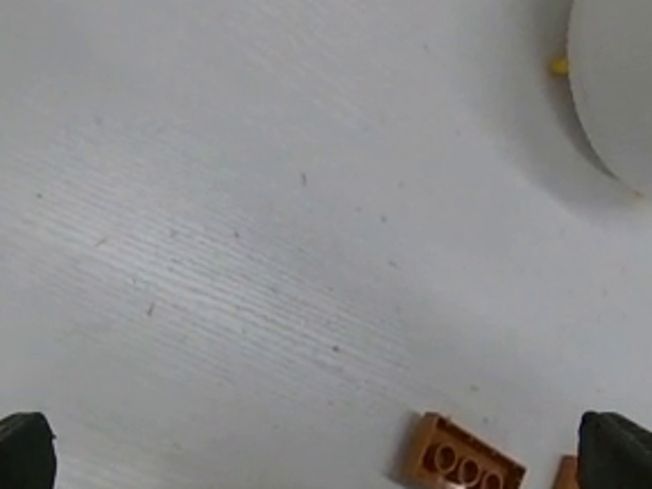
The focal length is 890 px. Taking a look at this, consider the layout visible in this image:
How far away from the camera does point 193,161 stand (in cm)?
35.3

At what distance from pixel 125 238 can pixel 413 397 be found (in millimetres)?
150

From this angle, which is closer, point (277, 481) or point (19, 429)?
point (19, 429)

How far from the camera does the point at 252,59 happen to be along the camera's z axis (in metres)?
0.371

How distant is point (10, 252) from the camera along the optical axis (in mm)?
313

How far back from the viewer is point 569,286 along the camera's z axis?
0.459m

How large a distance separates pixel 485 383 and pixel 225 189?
0.161 meters

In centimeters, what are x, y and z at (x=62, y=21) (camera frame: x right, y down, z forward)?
(-9.5, -8.0, 33.0)

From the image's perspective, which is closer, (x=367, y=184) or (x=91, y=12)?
(x=91, y=12)

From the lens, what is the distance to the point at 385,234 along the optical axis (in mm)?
399

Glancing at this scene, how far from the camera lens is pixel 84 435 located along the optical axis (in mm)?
320

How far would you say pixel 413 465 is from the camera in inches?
15.18

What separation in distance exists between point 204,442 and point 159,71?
0.145 metres

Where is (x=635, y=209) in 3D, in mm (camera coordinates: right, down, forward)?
(171, -19, 491)

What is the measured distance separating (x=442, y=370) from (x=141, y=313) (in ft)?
0.488

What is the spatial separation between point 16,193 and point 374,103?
16.2 centimetres

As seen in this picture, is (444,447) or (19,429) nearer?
(19,429)

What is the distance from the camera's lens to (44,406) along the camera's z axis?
31.4 cm

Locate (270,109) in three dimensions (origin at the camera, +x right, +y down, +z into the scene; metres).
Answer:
(-0.023, -0.055, 0.373)

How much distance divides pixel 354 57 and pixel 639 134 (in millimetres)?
141

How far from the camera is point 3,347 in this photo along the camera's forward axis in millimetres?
308

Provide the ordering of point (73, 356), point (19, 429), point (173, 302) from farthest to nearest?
point (173, 302) > point (73, 356) > point (19, 429)

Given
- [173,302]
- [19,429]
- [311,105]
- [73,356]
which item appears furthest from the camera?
[311,105]
